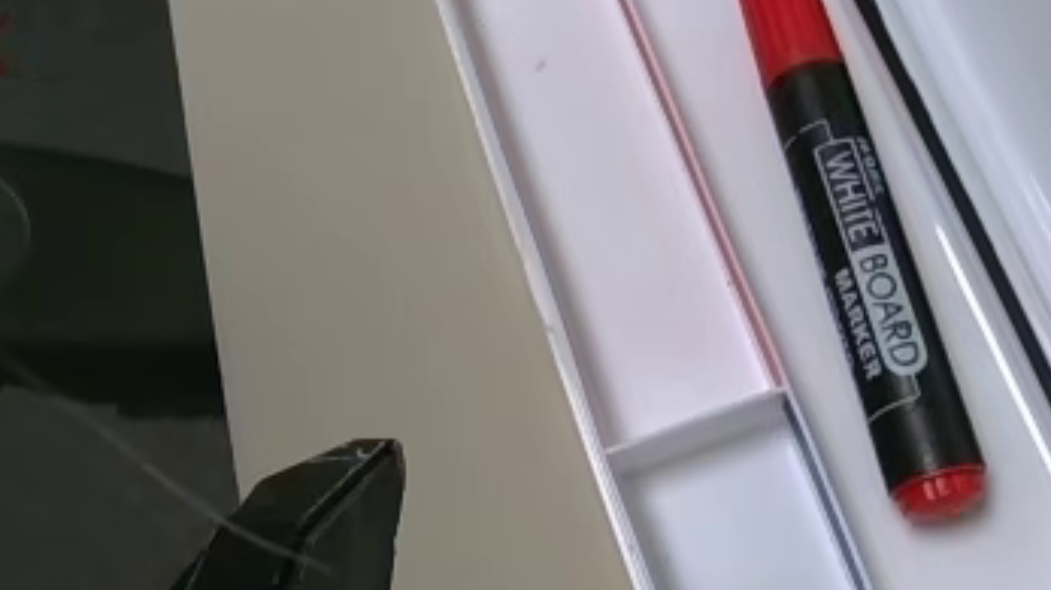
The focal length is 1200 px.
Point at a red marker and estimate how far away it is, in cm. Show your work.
Position in the image: (922, 437)
Endpoints: (815, 251), (898, 222)
Span in pixels = sqrt((898 - 815)^2 + (251 - 222)^2) = 88 px
True span: about 1.7 cm
Distance = focal length * true span / span in pixels = 1200 * 1.7 / 88 = 23.2 cm
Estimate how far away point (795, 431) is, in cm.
22.7
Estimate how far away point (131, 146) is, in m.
1.13
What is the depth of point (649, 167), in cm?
25.0
